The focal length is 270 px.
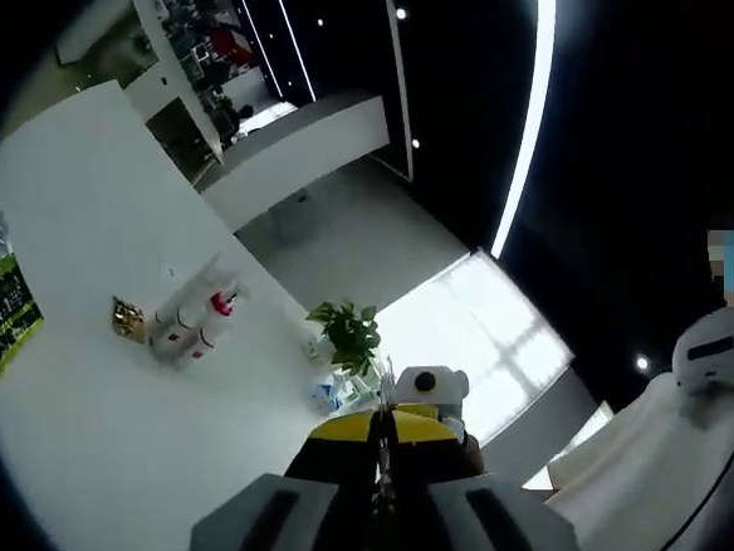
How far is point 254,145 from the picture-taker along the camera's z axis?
7.845 ft

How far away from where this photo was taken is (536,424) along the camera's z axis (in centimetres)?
188.9

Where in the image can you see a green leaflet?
(0,313)

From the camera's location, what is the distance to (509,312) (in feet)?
8.22

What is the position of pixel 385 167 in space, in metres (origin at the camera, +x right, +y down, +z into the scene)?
(0.259, -1.618, 3.764)

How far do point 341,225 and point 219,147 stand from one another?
177.1 centimetres

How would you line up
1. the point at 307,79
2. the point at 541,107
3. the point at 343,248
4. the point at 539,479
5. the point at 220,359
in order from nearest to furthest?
the point at 220,359, the point at 541,107, the point at 539,479, the point at 343,248, the point at 307,79

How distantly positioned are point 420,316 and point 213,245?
2.19 m

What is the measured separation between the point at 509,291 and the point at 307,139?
8.865 feet

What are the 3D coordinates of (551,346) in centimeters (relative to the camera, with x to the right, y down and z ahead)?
(194.8, 73.2, 225.1)

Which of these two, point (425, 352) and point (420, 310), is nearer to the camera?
point (425, 352)

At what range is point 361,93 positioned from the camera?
8.361 feet

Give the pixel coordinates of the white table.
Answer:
(81,437)

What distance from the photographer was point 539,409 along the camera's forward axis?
6.412 feet

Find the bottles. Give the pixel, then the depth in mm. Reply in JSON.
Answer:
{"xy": [192, 323], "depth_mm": 307}

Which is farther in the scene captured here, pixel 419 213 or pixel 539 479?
pixel 419 213

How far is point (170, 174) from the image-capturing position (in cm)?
67.0

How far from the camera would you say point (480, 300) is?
262.4 cm

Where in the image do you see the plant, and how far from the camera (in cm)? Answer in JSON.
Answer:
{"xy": [347, 333], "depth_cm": 113.8}

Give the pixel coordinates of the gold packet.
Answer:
(125, 320)

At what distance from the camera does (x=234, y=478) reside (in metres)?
0.26

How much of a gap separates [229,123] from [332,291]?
291.3 cm
